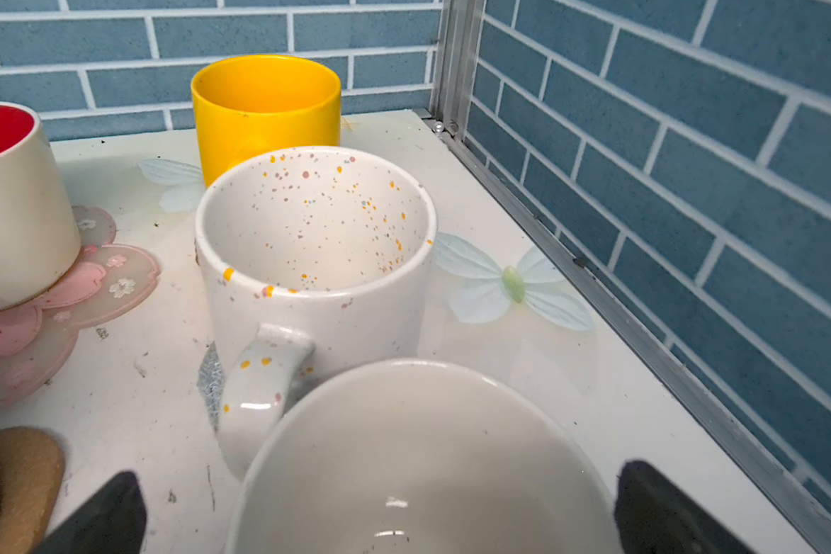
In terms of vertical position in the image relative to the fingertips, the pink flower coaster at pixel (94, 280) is further up.
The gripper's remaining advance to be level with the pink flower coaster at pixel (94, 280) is 17.3 centimetres.
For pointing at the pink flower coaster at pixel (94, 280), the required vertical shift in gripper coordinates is down.
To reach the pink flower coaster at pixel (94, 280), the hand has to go left.
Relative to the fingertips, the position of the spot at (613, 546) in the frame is lower.
